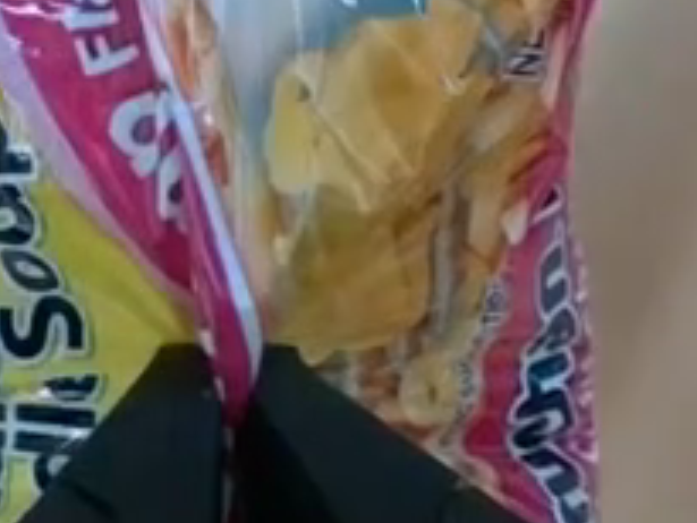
Tell me if the green-yellow Maruchan packet located at (147, 198) is beyond 300 mm from the camera.
1: Yes
2: No
Answer: 2: No
What's the camera's distance to the spot at (368, 436)?
1: 161 mm
2: 86 mm
3: 303 mm
Answer: 2: 86 mm
Can you tell how far the spot at (164, 239) is from the camera?
1: 104 mm
2: 55 mm
Answer: 1: 104 mm
Measure the straight-line distance from the green-yellow Maruchan packet located at (147, 198) to the spot at (396, 361).
1: 57 mm
2: 31 mm
Answer: 2: 31 mm
The spot at (90, 460) or the spot at (419, 212): which one is farther away from the camera?
1: the spot at (419, 212)
2: the spot at (90, 460)
Answer: 1: the spot at (419, 212)
